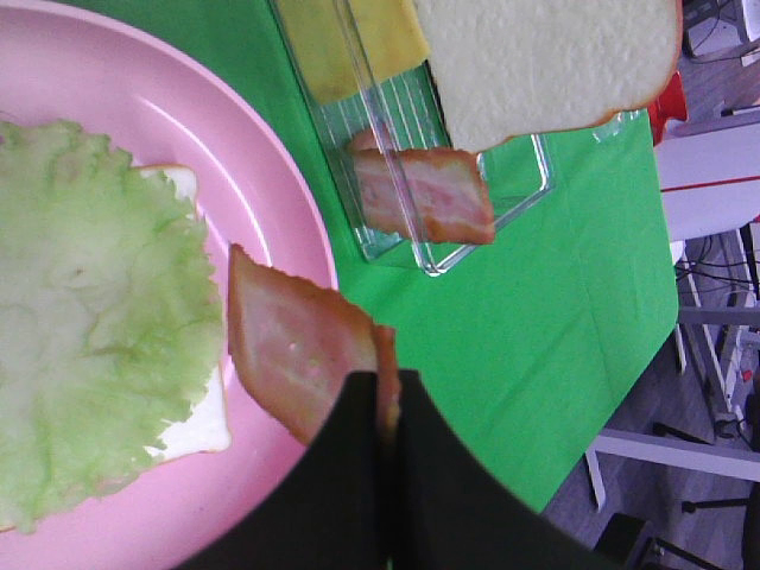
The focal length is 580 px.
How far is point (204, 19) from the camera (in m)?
0.25
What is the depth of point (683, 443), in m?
1.77
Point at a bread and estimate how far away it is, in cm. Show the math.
Position in the image: (518, 65)
Endpoints: (434, 76), (670, 76)
Size in the image = 670 - 434 = 236 px
True size ≈ 12.5 cm
Distance = focal length · true size / size in the image = 580 · 12.5 / 236 = 30.7 cm
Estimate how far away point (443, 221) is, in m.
0.25
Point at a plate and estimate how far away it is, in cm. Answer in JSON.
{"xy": [75, 64], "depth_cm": 19.4}
